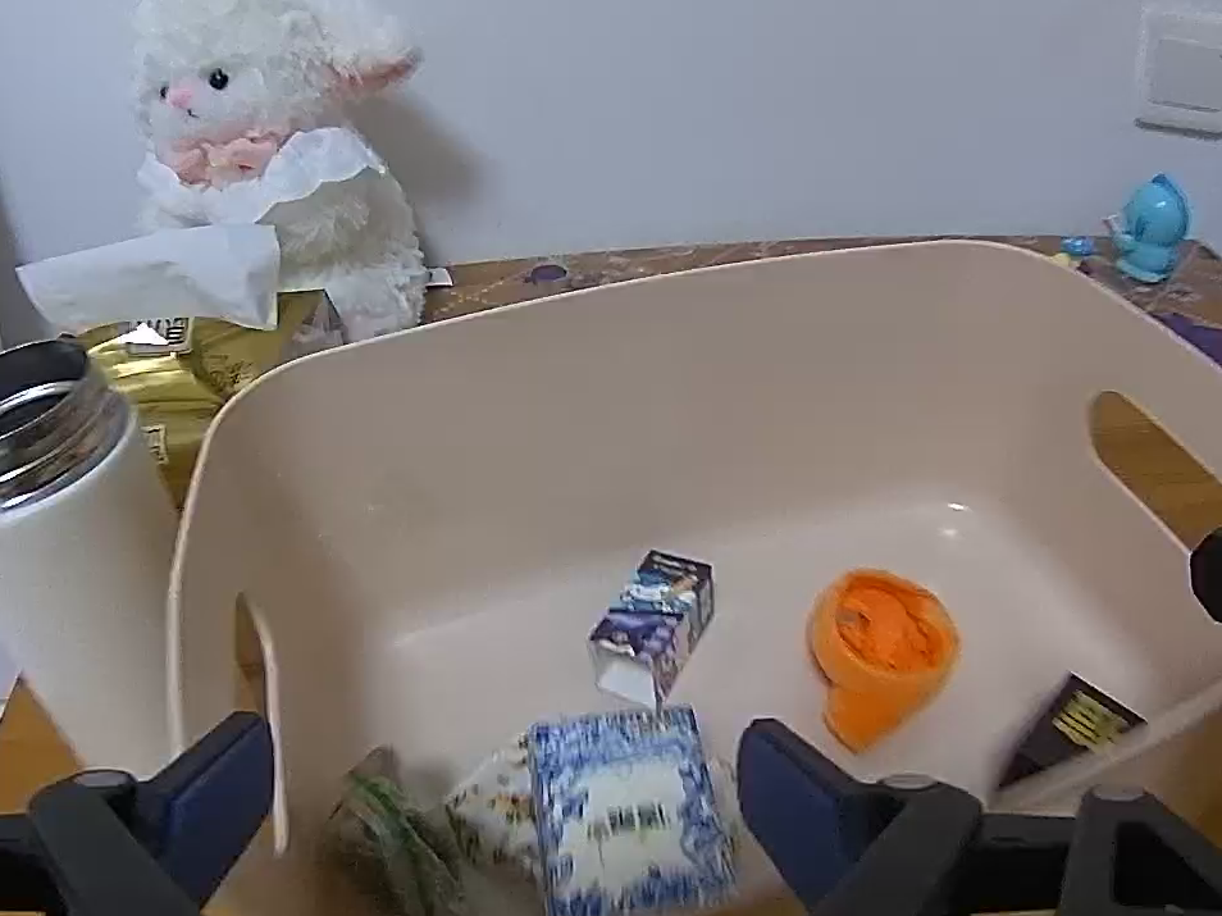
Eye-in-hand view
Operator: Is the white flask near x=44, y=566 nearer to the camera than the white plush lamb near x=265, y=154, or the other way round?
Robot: white flask
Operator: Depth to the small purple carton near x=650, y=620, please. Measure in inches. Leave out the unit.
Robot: 11.9
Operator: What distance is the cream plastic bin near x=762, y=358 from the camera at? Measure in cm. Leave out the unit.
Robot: 31.3
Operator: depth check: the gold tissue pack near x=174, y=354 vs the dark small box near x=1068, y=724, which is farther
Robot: gold tissue pack
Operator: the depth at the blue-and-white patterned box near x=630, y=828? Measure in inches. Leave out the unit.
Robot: 8.8
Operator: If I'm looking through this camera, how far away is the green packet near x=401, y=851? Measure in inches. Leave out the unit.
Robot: 9.3
